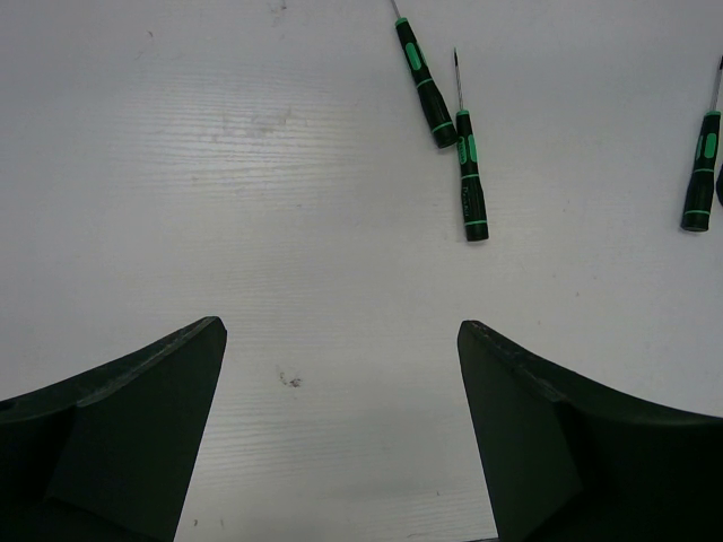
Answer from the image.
<question>Tell me how much farther the gripper must advance to line up with the black-green screwdriver at [698, 198].</question>
<answer>19.0 centimetres forward.</answer>
<question>Should you shift left or right to be lined up with the black-green screwdriver at [698, 198]?</question>
<answer>Right, as far as I can tell.</answer>
